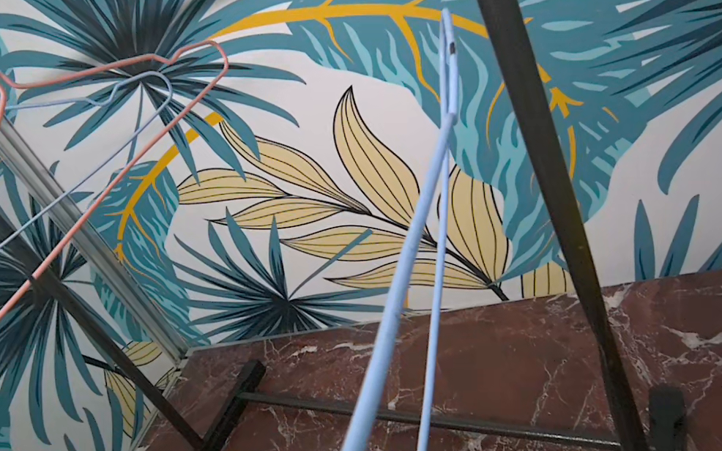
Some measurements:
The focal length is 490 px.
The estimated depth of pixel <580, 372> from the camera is 58.0 centimeters.
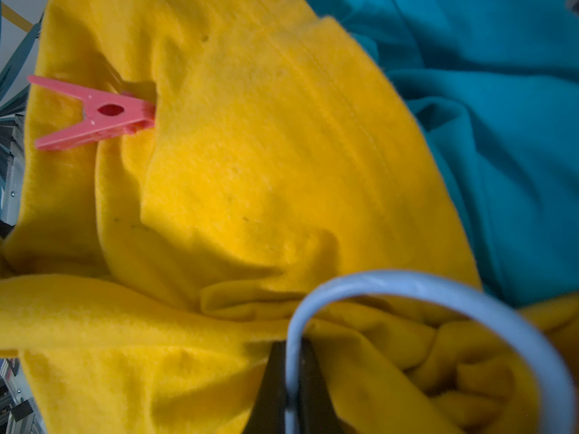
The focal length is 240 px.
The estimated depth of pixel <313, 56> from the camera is 7.9 centimeters.
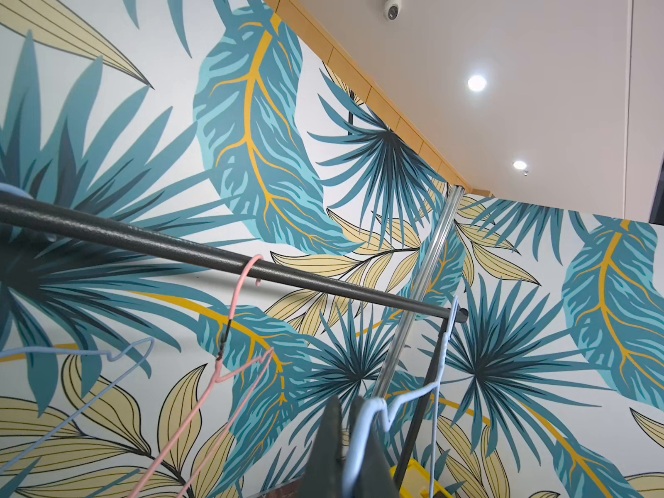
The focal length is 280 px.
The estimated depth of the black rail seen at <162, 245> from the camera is 18.8 centimeters.
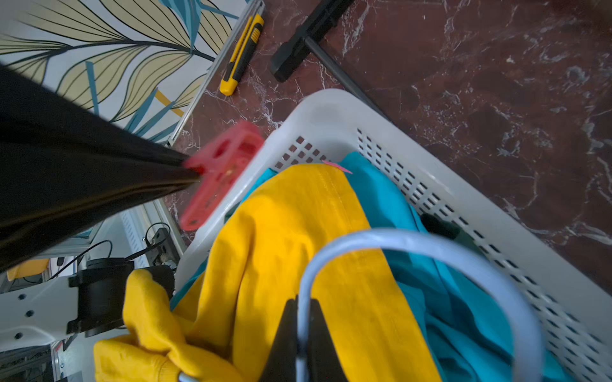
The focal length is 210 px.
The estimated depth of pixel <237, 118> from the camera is 37.7 centimeters.
